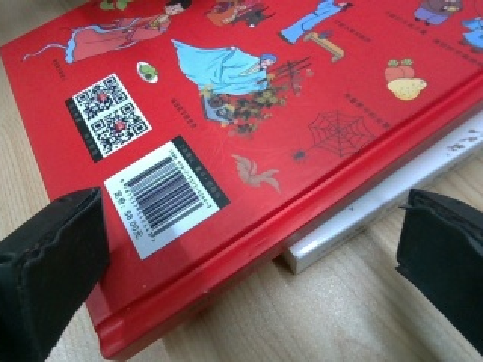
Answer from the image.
> For a two-finger grasp, how wide is the barcode located at x=165, y=195? A rough figure will do.
roughly 3 cm
> If you measured from the camera, would the barcode located at x=165, y=195 or the thin white book located at x=424, y=169 be closer?
the barcode
